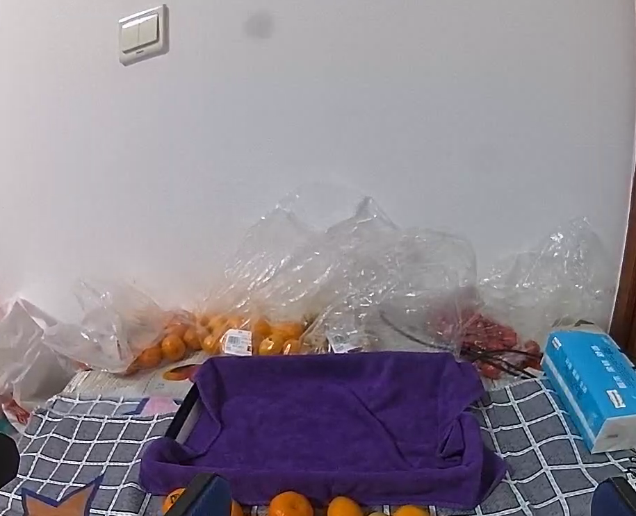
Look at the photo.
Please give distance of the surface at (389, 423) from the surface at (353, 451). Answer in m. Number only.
0.056
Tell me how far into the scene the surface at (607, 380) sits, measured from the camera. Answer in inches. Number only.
14.2
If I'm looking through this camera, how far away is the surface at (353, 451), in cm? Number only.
40.9
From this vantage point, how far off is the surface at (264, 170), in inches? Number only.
25.4
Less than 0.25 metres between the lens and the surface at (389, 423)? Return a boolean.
False
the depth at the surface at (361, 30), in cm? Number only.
56.2
